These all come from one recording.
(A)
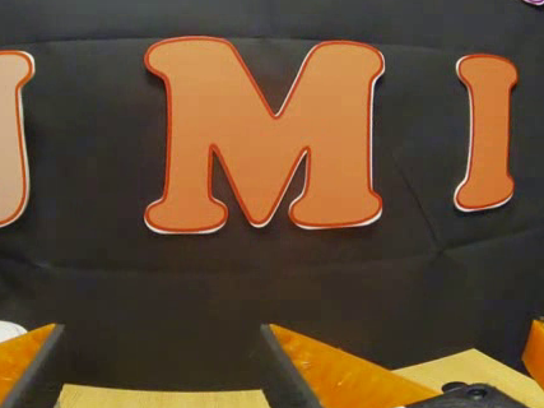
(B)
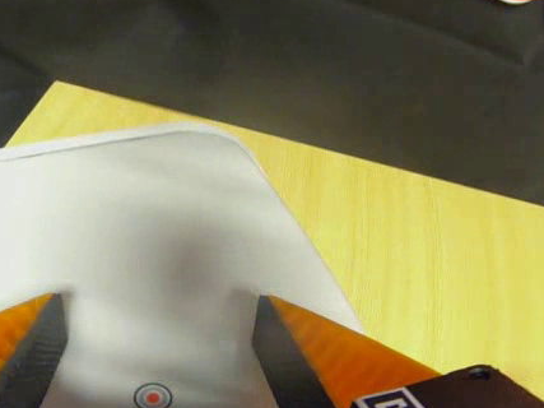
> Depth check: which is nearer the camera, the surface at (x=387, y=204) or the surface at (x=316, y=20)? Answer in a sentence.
Of the surface at (x=387, y=204) and the surface at (x=316, y=20), nearest the camera position is the surface at (x=316, y=20).
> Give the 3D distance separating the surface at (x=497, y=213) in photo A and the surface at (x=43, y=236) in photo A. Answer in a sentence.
In the real scene, the surface at (x=497, y=213) in photo A and the surface at (x=43, y=236) in photo A are separated by 78.0 cm, point to point.
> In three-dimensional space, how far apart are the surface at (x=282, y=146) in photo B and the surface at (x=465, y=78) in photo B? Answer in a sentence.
The 3D distance between the surface at (x=282, y=146) in photo B and the surface at (x=465, y=78) in photo B comes to 24.7 cm.
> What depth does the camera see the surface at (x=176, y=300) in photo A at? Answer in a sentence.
Looking through the camera, the surface at (x=176, y=300) in photo A is about 64.2 cm away.
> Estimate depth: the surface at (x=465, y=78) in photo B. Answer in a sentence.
The distance between the lens and the surface at (x=465, y=78) in photo B is 42.0 cm.
